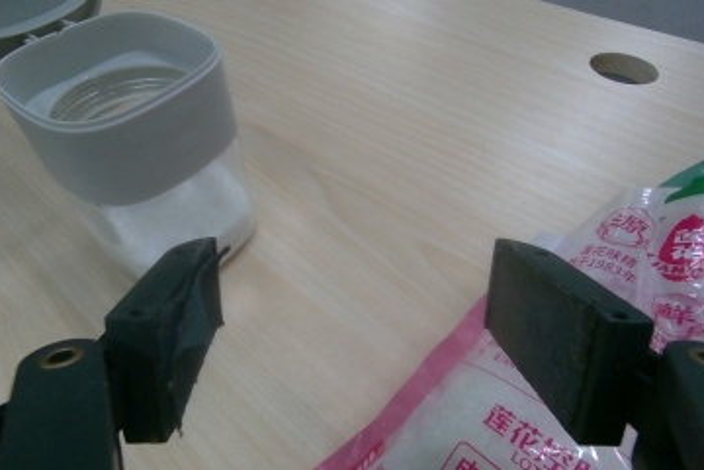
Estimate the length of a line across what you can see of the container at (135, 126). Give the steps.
Physical span ~ 7.7 cm
Edges: (37, 154), (194, 27)
Span in pixels = sqrt((194 - 37)**2 + (154 - 27)**2) = 202 px
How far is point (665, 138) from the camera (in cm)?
28.2
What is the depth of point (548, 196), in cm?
25.0
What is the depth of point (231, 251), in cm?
22.3
